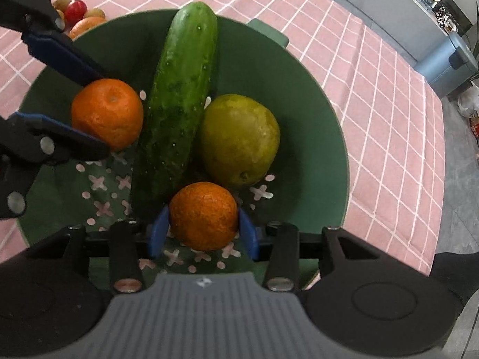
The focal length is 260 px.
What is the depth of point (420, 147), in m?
0.28
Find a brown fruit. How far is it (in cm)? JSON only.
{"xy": [204, 209], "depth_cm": 12.4}
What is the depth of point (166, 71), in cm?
14.3
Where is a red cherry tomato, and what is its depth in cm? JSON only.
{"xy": [77, 8], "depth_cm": 21.9}
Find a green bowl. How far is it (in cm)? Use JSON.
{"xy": [304, 189], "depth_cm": 16.5}
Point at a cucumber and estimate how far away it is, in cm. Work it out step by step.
Pixel: (178, 92)
Edge pixels: (147, 104), (201, 118)
Size in the image = √((201 - 147)² + (118 - 104)²) = 56 px
Actual size ≈ 3.3 cm
Distance from the camera = focal length · actual size / size in the image = 260 · 3.3 / 56 = 15.3 cm
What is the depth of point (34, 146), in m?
0.09
